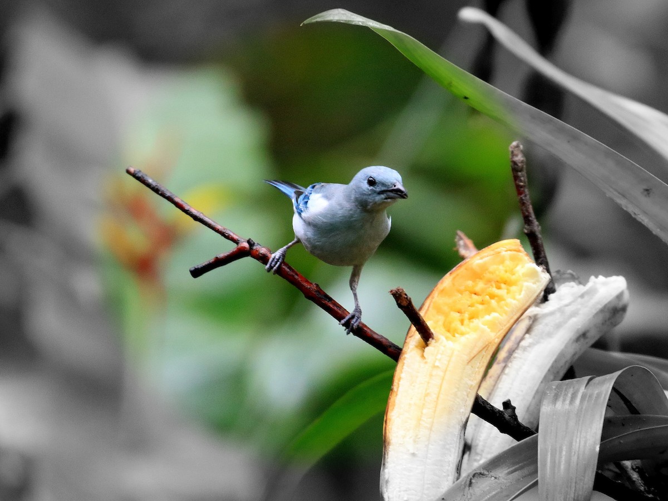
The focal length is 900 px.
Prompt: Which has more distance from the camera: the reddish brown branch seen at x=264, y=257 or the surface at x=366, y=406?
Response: The farther one is the surface at x=366, y=406.

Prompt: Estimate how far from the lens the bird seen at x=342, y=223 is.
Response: Around 57.3 centimetres.

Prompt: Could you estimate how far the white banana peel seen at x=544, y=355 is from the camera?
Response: 49.1 centimetres or so.

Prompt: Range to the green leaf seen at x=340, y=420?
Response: Its depth is about 53.7 centimetres.

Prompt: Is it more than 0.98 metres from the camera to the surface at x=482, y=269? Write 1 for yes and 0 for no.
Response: 0

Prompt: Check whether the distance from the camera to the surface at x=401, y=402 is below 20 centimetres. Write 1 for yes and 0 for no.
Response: 0

